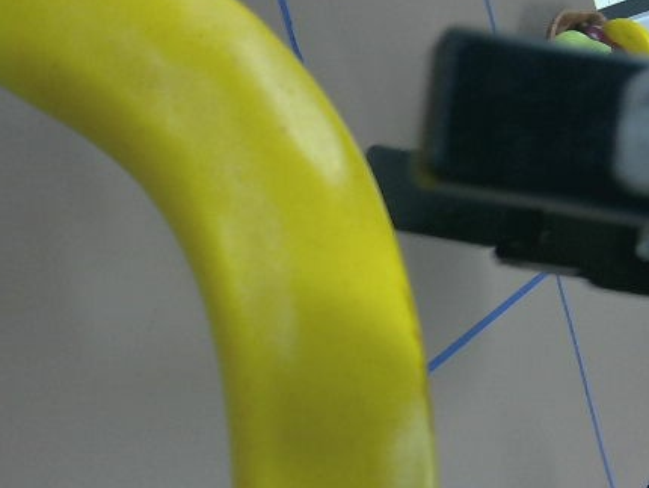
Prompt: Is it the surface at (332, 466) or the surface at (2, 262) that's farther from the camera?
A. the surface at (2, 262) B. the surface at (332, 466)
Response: A.

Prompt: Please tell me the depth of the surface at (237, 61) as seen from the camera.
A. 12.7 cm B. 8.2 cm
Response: A.

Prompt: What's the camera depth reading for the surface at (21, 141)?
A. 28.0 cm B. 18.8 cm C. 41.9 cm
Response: C.

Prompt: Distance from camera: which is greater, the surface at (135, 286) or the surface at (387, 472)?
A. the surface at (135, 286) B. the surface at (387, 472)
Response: A.

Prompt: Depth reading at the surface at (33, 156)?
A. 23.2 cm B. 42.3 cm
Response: B.

